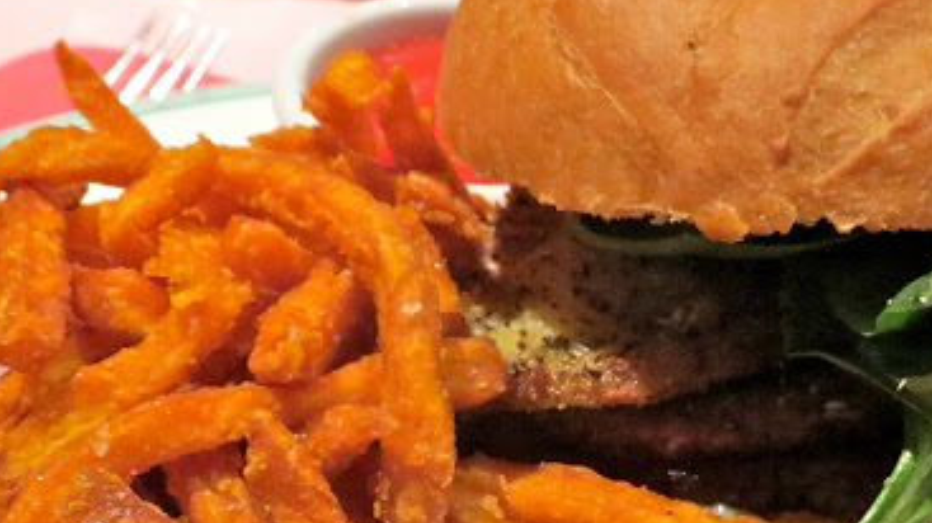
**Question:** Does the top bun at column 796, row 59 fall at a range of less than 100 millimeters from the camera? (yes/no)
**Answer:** No.

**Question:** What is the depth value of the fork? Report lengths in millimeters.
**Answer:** 480 millimeters.

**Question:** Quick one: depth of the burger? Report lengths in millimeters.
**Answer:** 304 millimeters.

